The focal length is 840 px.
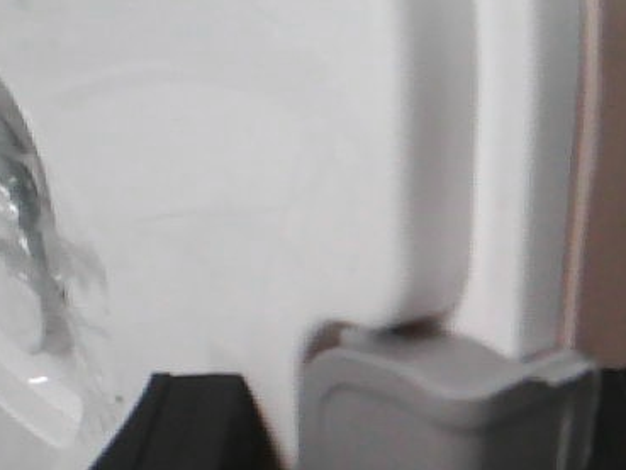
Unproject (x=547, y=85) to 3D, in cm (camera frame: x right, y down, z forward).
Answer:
(2.2, -1.4, 7.7)

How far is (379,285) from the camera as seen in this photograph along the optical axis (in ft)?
0.294

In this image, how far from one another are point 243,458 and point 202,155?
3.8 cm

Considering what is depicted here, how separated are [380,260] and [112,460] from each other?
3.5 centimetres

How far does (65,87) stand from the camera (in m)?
0.132

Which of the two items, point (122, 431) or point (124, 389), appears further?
point (124, 389)

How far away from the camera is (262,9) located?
0.092 m

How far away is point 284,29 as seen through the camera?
0.090 metres

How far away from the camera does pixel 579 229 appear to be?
0.085m

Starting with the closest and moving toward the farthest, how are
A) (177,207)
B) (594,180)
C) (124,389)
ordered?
(594,180) → (177,207) → (124,389)

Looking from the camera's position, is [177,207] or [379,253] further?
[177,207]

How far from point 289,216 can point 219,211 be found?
0.048 ft

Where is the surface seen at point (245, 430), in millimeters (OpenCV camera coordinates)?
(-8, 24, 104)

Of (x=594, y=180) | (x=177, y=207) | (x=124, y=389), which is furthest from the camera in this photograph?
(x=124, y=389)

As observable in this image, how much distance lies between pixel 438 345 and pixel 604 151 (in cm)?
2.7

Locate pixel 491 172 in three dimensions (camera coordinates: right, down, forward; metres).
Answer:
(0.018, -0.006, 0.083)

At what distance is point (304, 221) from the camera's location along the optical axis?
9.8 centimetres

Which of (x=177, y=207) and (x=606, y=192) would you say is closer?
(x=606, y=192)

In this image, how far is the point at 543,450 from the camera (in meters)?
0.087

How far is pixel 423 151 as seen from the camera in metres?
0.082

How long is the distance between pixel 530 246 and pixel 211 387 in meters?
0.044

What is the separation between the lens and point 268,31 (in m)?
0.092

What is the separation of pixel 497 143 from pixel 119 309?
87mm
